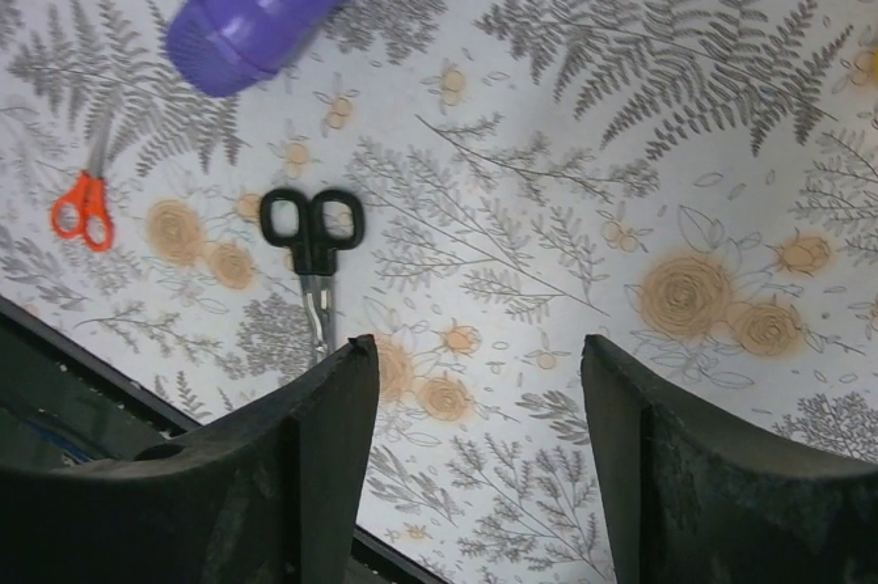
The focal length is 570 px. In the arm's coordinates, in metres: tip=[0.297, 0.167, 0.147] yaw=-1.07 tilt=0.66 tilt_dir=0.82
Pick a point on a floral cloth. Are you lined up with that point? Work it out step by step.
Floral cloth: pixel (637, 165)
Where the gripper would land if it went straight down: (551, 242)
Offset right in the image ≈ 0.039 m
Offset up in the image ≈ 0.039 m
Image right, in the arm's axes = (cos(yaw), sin(yaw)) = (cos(-1.07), sin(-1.07)) = (0.480, -0.877)
Image up, in the arm's axes = (-sin(yaw), cos(yaw)) = (0.877, 0.480)
Move = offset right × image right + offset up × image up = 0.039 × (0.480, -0.877) + 0.039 × (0.877, 0.480) = (0.053, -0.015) m
New position = tip + move = (0.297, 0.167) + (0.053, -0.015) = (0.350, 0.152) m
Distance to move = √(0.053² + (-0.015)²) = 0.055 m
Lined up (within 0.02 m)? 0.055 ≥ 0.02, so no
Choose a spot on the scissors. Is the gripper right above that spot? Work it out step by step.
Scissors: pixel (312, 244)
Where the gripper would land if it went straight down: (551, 242)
Offset right in the image ≈ -0.130 m
Offset up in the image ≈ -0.005 m
Image right, in the arm's axes = (cos(yaw), sin(yaw)) = (cos(-1.07), sin(-1.07)) = (0.480, -0.877)
Image up, in the arm's axes = (-sin(yaw), cos(yaw)) = (0.877, 0.480)
Move = offset right × image right + offset up × image up = -0.130 × (0.480, -0.877) + (-0.005) × (0.877, 0.480) = (-0.067, 0.112) m
New position = tip + move = (0.297, 0.167) + (-0.067, 0.112) = (0.230, 0.279) m
Distance to move = √((-0.067)² + 0.112²) = 0.131 m
Lined up (within 0.02 m)? 0.131 ≥ 0.02, so no
